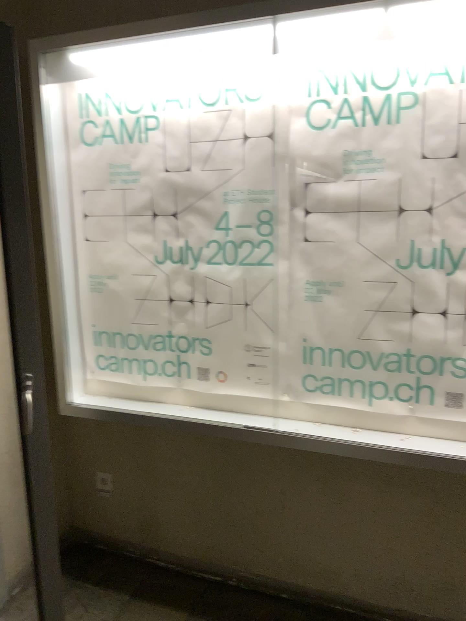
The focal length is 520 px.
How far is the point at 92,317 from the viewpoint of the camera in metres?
2.23

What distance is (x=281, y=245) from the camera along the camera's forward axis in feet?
6.18

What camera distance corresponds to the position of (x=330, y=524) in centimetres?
203

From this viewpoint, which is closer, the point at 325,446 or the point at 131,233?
the point at 325,446

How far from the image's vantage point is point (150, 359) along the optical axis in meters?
2.17

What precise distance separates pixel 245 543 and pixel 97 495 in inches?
29.3

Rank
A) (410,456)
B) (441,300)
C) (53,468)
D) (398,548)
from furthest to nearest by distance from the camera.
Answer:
(53,468) > (398,548) > (410,456) > (441,300)

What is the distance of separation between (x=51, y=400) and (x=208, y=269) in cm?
81

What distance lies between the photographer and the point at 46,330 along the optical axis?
65.2 inches

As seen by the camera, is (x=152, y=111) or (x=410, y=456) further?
(x=152, y=111)

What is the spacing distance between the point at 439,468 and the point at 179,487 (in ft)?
3.53

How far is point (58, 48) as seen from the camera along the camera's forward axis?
6.73ft

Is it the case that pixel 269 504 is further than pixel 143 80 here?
Yes

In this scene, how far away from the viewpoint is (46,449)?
1692 mm

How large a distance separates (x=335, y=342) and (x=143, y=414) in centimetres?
84

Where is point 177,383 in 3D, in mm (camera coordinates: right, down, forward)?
(-227, 329, 2143)

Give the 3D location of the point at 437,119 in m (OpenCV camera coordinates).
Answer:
(0.64, -0.58, 1.63)

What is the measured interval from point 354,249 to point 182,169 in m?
0.72

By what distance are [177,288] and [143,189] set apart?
41 cm

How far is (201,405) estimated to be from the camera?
2.12m

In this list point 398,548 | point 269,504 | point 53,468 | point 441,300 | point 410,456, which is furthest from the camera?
point 53,468

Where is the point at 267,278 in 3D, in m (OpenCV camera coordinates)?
(0.13, -0.09, 1.92)

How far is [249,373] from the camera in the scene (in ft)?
6.59
